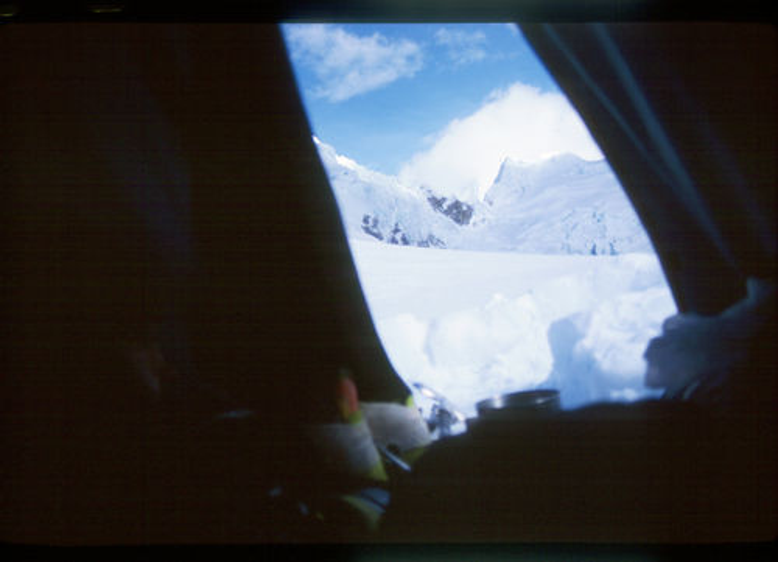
The estimated depth of the metal pot located at (518, 405) from the camera is 116 cm.
The photo places the point at (238, 411) at a depth of 115 cm.
The metal pot located at (518, 405) and the point at (358, 324) are 39 cm apart.
